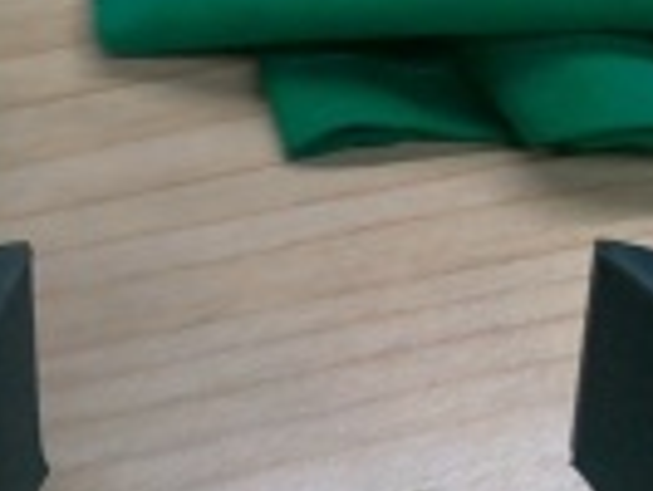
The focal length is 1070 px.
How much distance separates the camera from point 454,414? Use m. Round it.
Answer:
Approx. 0.14 m.
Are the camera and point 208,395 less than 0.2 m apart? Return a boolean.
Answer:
True
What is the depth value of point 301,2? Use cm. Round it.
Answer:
Approx. 16 cm.
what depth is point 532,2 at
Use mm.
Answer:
Approx. 156 mm.
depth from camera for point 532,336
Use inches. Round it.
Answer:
Approx. 6 in.
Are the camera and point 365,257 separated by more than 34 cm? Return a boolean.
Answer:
False
